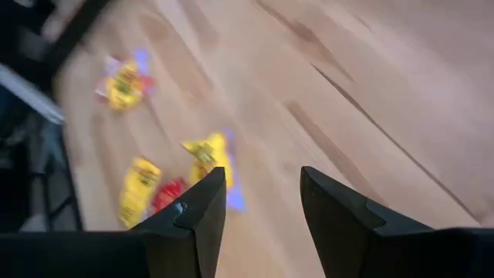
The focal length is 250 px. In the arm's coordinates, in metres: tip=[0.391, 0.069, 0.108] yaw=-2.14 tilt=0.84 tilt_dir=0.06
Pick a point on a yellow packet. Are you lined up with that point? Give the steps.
Yellow packet: at (143, 176)
Going straight down, the gripper lands at: (335, 194)
Error right in the image ≈ -0.211 m
Error up in the image ≈ 0.025 m
Image right, in the arm's axes = (cos(yaw), sin(yaw)) = (cos(-2.14), sin(-2.14)) = (-0.539, -0.842)
Image up, in the arm's axes = (-sin(yaw), cos(yaw)) = (0.842, -0.539)
Move = error right * image right + error up * image up = -0.211 * (-0.539, -0.842) + 0.025 * (0.842, -0.539) = (0.135, 0.164) m
Goal = tip + move = (0.391, 0.069) + (0.135, 0.164) = (0.526, 0.233) m
Distance to move = sqrt(0.135^2 + 0.164^2) = 0.212 m
Lined up (within 0.02 m)? 0.212 >= 0.02, so no
